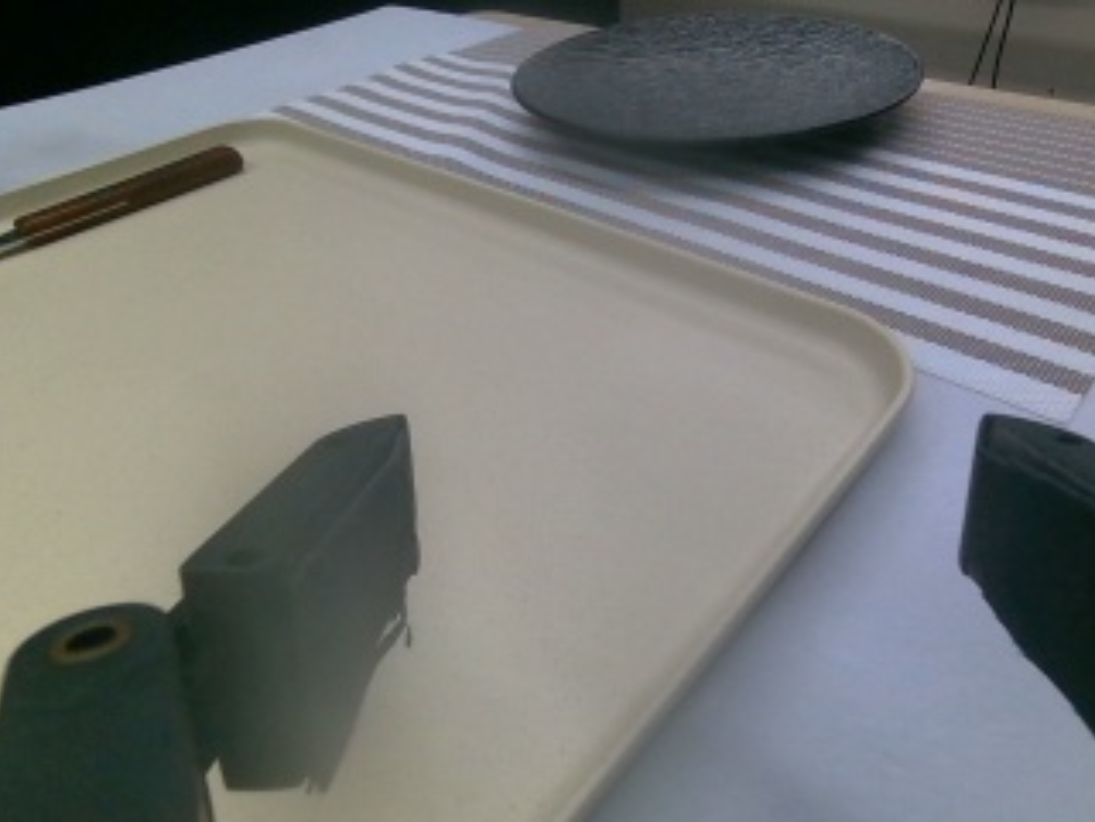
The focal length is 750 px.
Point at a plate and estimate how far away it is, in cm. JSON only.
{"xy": [689, 77], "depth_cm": 41.2}
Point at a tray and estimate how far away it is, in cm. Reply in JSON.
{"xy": [651, 402], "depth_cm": 21.0}
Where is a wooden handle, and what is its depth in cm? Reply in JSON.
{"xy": [217, 162], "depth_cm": 35.1}
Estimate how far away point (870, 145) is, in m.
0.348
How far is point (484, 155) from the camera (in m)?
0.364
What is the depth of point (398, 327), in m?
0.247
